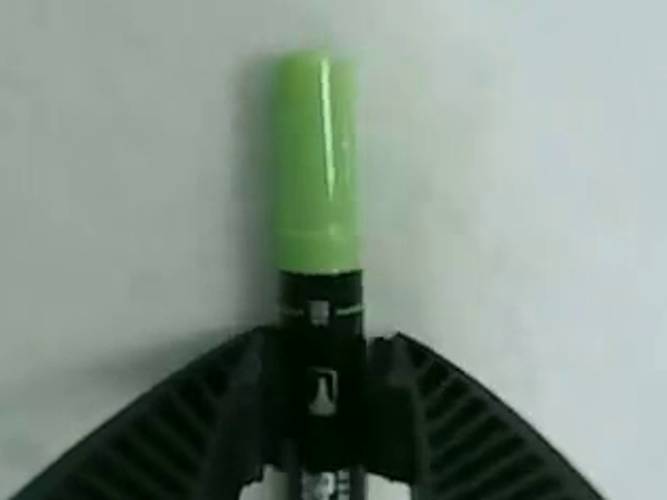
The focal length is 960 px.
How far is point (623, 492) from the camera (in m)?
0.146
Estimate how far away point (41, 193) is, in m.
0.124
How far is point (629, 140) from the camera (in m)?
0.132
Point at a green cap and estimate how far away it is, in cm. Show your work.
Position in the image: (316, 151)
Edges: (312, 51), (317, 273)
Span in pixels = √((317 − 312)² + (273 − 51)²) = 222 px
Physical span ≈ 2.9 cm
Depth = focal length × physical span / span in pixels = 960 × 2.9 / 222 = 12.5 cm
